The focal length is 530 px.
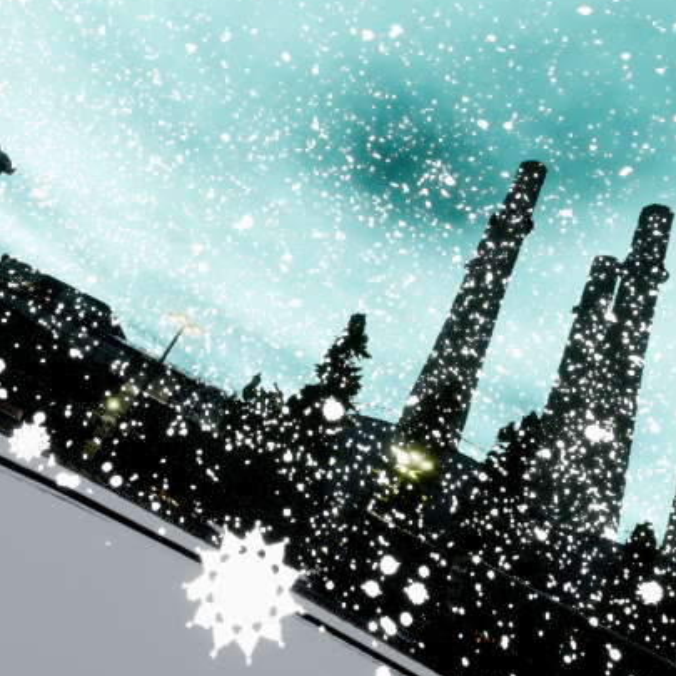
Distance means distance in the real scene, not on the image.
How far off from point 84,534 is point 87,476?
11.7 metres

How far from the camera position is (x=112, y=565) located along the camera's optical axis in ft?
29.9

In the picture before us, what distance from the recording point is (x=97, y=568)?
8242mm

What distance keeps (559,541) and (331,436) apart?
21659 mm

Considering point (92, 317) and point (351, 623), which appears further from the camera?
point (92, 317)

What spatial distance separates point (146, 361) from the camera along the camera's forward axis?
37052 millimetres

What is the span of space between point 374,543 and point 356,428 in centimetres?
1680

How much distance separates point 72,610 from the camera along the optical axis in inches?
227

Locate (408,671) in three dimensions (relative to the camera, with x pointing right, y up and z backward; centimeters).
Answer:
(208, -1045, -1847)

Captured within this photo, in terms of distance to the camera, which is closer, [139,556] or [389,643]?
[139,556]

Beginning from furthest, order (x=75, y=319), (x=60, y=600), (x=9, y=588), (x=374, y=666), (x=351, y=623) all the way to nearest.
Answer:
(x=75, y=319)
(x=351, y=623)
(x=374, y=666)
(x=60, y=600)
(x=9, y=588)

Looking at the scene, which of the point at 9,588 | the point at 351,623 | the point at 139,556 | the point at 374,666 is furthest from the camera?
the point at 351,623

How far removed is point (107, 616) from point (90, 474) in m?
17.9

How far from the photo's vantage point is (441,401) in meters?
38.9

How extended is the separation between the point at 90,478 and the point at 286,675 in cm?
1486

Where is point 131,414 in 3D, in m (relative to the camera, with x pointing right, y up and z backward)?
(-10.67, -3.82, -26.99)

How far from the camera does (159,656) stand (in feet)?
19.6

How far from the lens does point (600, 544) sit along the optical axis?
47162 mm

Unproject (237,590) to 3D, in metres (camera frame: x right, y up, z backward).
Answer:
(-0.16, -0.39, -0.87)

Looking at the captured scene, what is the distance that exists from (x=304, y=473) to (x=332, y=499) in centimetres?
350

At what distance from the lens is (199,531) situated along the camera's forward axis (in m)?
22.9

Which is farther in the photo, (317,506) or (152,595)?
(317,506)

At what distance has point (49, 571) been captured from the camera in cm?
659
